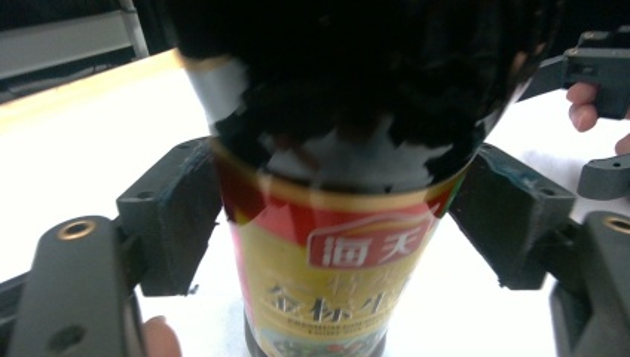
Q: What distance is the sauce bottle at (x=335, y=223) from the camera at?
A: Depth: 0.068 m.
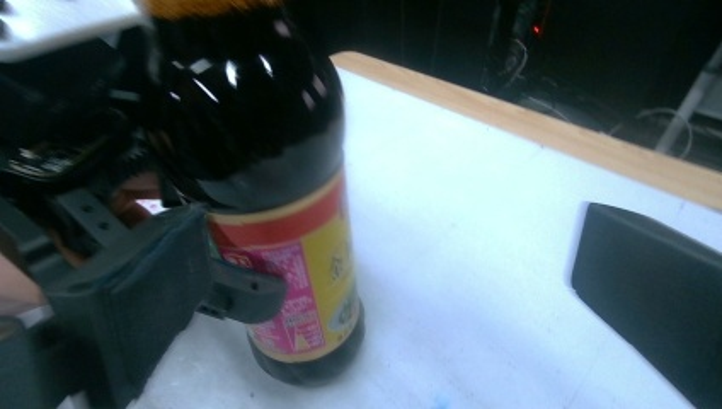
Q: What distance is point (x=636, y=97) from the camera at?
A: Depth: 1.461 m.
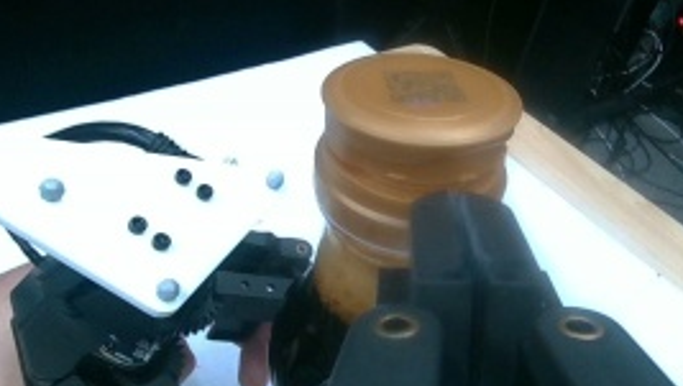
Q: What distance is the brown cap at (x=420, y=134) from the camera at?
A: Depth: 0.106 m.
